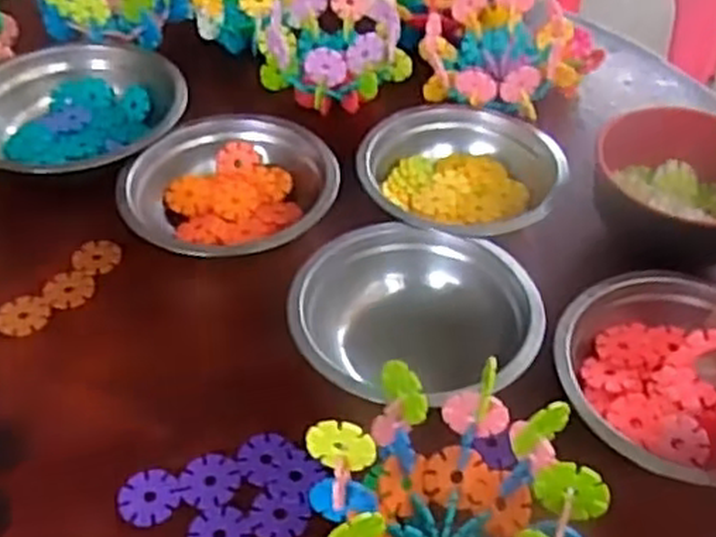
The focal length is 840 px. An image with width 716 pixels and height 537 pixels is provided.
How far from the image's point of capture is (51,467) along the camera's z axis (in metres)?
0.461

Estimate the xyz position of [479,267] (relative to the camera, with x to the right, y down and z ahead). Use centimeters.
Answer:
(7.5, 0.0, 51.5)

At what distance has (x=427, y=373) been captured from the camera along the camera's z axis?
20.45 inches

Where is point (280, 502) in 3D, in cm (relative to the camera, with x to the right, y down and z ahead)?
(-4.1, 12.3, 44.3)

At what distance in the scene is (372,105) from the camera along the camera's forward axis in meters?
0.687

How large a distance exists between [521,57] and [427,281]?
0.256m

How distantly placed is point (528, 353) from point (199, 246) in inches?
8.88

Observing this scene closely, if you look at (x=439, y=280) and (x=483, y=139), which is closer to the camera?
(x=439, y=280)

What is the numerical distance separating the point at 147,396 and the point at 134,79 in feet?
0.888

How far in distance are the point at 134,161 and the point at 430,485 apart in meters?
0.300

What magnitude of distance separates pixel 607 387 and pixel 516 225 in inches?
5.42

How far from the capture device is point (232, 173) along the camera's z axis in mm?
609

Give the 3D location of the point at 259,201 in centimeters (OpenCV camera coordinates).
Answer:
(-6.9, -4.7, 59.3)

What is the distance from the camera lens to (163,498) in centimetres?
44.6

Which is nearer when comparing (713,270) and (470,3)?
(713,270)

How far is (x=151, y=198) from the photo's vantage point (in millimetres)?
594

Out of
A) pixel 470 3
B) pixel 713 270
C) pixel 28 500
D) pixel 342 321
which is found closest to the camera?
pixel 28 500

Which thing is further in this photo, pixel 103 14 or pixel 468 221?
pixel 103 14

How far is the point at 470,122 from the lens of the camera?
59.4 cm

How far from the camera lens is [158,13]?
710mm

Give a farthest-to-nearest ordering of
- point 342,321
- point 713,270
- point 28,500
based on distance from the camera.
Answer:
point 713,270 > point 342,321 > point 28,500

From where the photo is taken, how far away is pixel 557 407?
1.224 ft

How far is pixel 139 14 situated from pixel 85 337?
0.995ft
